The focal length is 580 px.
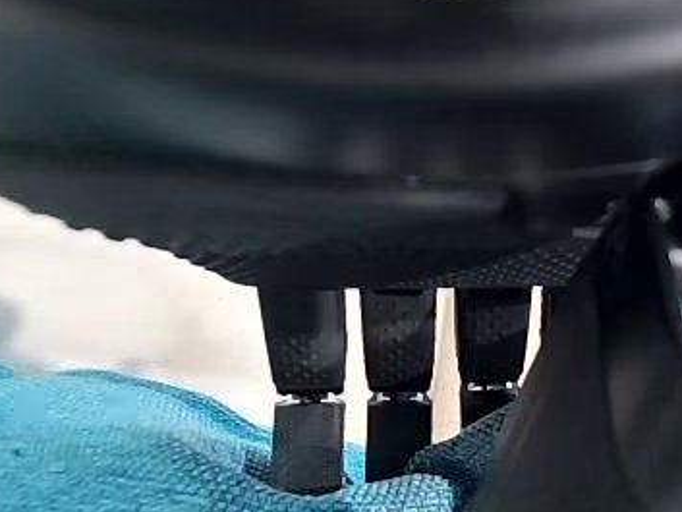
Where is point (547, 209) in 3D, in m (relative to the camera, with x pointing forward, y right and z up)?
(0.068, 0.024, 0.006)

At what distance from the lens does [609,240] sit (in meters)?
0.066

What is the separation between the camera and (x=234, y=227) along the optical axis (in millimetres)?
74

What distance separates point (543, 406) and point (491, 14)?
4.6 cm

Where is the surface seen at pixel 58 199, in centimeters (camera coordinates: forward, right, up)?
(7.5, -3.1, 0.6)

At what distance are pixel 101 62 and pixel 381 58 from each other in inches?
0.99

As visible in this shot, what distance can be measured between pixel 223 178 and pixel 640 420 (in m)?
0.052

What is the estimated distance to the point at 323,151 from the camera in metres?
0.064

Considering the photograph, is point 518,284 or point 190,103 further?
point 518,284

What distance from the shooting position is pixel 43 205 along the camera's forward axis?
75mm

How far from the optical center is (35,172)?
0.072 metres

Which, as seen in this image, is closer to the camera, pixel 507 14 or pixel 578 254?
pixel 507 14

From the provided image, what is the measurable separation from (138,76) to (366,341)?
7.9 centimetres

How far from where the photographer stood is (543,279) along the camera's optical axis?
0.086 m

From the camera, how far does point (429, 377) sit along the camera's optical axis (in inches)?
5.49

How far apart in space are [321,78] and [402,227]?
0.073 feet

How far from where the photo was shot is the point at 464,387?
0.128 meters

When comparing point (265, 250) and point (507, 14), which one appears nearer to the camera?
point (507, 14)

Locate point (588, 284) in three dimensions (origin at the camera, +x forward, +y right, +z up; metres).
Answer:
(0.068, 0.030, -0.003)

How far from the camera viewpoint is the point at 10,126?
0.068m
